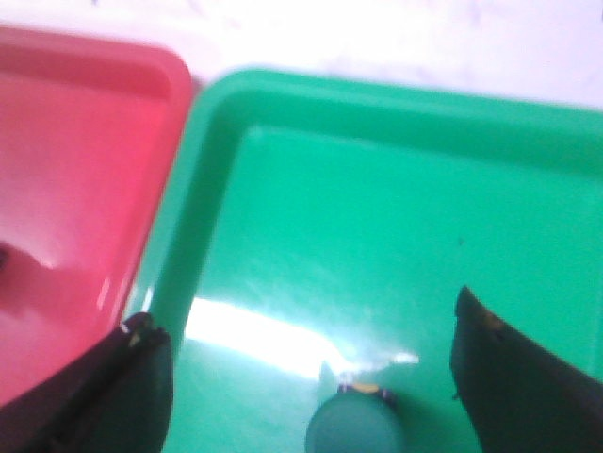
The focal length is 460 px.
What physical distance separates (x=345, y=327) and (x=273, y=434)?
2.63 inches

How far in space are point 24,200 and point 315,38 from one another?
230mm

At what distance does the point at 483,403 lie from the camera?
95 millimetres

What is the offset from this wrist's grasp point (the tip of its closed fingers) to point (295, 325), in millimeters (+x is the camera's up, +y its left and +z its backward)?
(-29, 5, -144)

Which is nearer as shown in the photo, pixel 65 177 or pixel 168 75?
pixel 168 75

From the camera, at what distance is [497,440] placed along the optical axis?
0.294 feet

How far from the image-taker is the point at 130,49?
0.305m

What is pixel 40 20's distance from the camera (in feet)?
1.219

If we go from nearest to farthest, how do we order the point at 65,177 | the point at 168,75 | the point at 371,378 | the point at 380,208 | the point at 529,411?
the point at 529,411
the point at 371,378
the point at 380,208
the point at 168,75
the point at 65,177

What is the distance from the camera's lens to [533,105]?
23.9 centimetres

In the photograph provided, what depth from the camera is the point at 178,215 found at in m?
0.266

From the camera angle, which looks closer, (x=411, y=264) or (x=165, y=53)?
(x=411, y=264)

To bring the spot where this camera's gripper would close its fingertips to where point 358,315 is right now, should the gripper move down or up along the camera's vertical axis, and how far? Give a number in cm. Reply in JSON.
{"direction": "down", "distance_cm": 2.3}

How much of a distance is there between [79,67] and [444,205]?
0.836ft

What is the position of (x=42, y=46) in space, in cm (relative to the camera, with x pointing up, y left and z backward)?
(11.4, 17.3, -31.7)

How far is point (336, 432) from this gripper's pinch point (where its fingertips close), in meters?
0.073

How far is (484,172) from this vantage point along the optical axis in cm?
26.5

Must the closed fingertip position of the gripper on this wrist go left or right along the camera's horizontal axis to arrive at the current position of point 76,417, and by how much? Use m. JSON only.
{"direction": "left", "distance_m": 0.037}

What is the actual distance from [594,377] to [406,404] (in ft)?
0.296

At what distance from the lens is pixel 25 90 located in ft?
1.153

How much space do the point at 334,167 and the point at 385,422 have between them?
15.6 cm

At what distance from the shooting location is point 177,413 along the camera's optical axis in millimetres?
257

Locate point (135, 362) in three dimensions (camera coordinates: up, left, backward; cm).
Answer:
(-2.9, 3.2, -9.3)

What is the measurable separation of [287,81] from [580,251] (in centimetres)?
18.4

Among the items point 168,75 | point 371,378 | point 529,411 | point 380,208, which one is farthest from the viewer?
point 168,75

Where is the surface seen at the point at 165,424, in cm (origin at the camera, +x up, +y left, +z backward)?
(-4.9, 3.1, -11.0)
